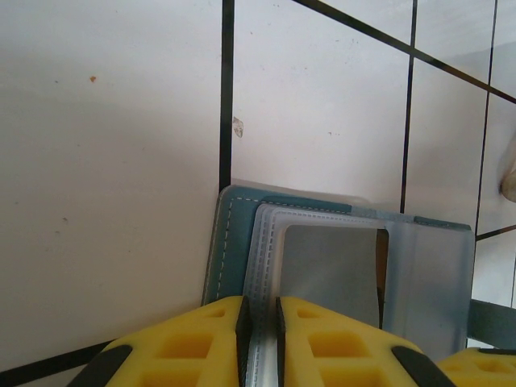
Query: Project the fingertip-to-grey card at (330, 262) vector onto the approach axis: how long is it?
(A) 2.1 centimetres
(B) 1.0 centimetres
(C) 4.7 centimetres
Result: (A)
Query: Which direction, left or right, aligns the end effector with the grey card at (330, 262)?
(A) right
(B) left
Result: (A)
